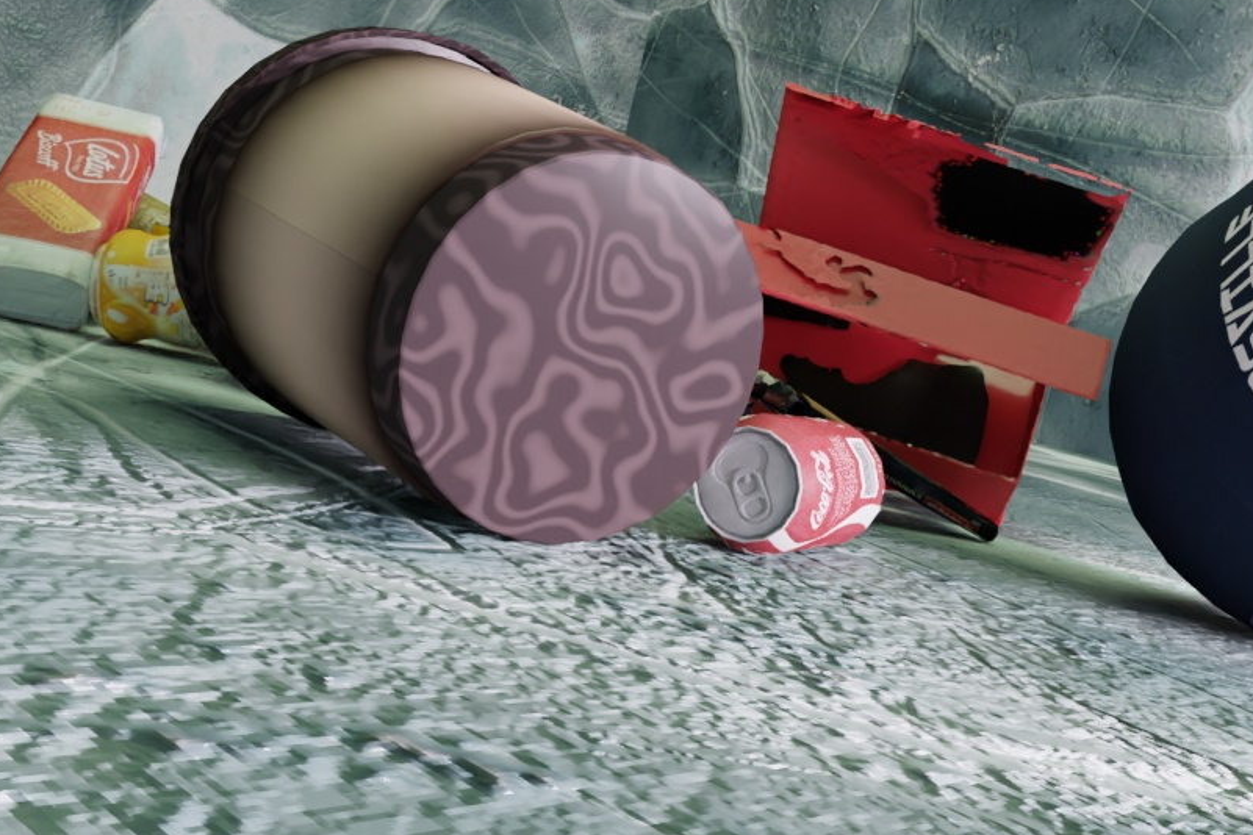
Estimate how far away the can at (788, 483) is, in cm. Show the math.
Opposite edges: (693, 485), (884, 485)
Actual size ≈ 7.6 cm
Size in pixels = 884 − 693 = 191 px
Focal length ≈ 1440 px
Depth = focal length × actual size / size in pixels = 1440 × 7.6 / 191 = 57.3 cm
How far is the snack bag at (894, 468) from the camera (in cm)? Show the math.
Opposite edges: (752, 390), (999, 526)
Actual size ≈ 15.2 cm
Size in pixels = √((999 − 752)² + (526 − 390)²) = 282 px
Depth = focal length × actual size / size in pixels = 1440 × 15.2 / 282 = 77.6 cm
